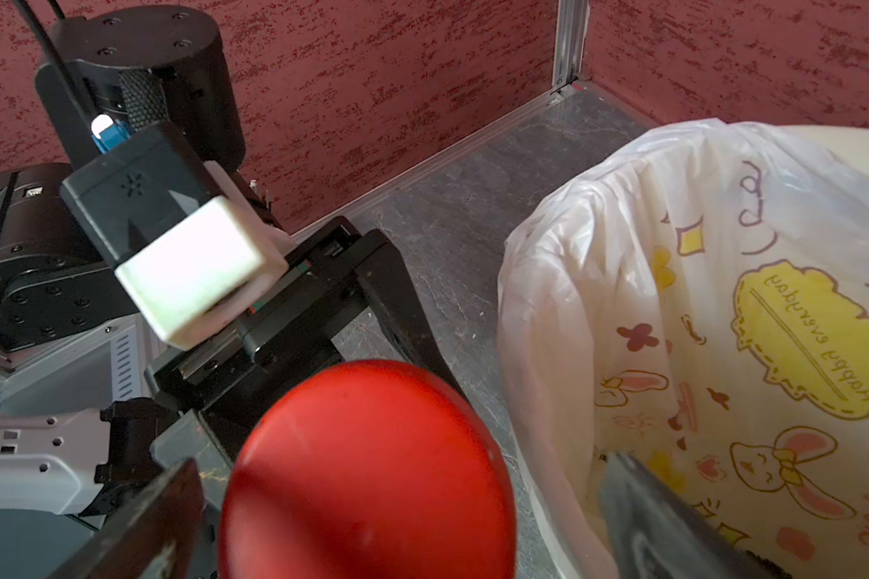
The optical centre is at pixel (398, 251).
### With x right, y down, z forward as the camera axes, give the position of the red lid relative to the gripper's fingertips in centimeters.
-0.7, 0.1, -0.6

